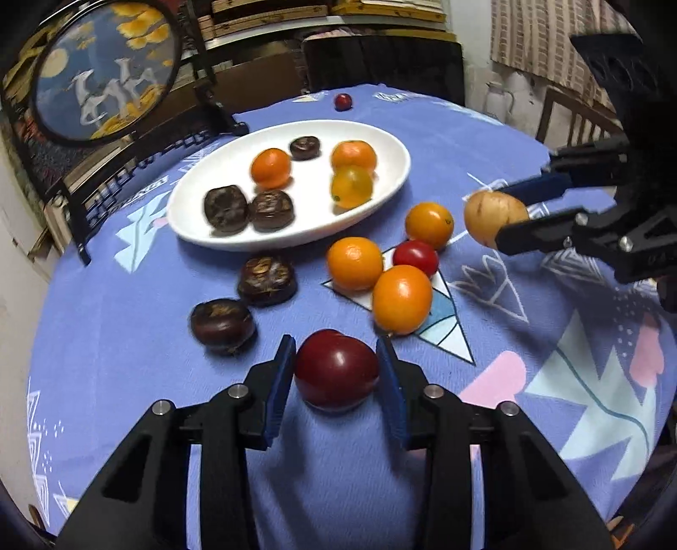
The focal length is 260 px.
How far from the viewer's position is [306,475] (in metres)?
0.104

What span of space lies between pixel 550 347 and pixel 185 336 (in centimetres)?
25.6

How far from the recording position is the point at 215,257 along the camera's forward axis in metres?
0.213

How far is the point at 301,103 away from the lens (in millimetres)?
530

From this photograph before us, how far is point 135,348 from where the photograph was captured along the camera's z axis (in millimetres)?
161

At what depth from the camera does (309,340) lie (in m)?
0.120

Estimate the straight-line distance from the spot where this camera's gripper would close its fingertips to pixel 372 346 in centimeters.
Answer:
3.0

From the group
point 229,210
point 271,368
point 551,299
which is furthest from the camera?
point 229,210

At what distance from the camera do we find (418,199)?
233 millimetres

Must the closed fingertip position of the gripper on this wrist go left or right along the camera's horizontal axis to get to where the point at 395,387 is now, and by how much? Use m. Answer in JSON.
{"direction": "right", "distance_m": 0.021}

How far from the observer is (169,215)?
205mm

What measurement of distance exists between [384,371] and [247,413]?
0.190ft

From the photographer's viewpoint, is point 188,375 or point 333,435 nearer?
point 333,435

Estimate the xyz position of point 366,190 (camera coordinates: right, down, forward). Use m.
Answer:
(0.025, -0.070, 0.200)

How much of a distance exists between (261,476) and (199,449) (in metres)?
0.042

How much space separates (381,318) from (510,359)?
3.43 inches

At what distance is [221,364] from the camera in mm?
150

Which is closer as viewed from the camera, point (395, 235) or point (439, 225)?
point (439, 225)

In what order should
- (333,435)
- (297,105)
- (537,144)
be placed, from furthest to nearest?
(297,105), (537,144), (333,435)

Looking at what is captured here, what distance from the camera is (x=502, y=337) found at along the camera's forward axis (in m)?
0.138

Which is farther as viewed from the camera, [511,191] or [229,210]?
[229,210]

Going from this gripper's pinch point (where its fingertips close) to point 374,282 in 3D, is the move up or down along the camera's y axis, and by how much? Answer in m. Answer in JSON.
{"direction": "up", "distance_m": 0.032}

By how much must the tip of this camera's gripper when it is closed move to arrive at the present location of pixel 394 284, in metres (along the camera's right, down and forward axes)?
(0.033, -0.031, 0.007)

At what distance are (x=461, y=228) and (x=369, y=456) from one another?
18.6 centimetres

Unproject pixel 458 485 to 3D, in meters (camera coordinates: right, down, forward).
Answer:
(0.028, 0.047, 0.040)

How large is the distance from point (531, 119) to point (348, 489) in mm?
1704

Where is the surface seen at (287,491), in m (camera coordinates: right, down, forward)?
(-0.024, 0.109, 0.099)
